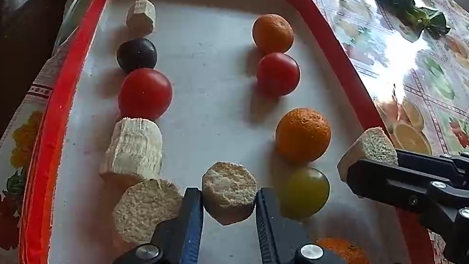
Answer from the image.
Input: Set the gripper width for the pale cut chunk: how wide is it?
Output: 2 cm.
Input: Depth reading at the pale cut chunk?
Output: 11 cm.
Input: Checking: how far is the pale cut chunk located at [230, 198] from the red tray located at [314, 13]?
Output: 23 cm.
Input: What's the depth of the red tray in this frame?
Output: 27 cm.
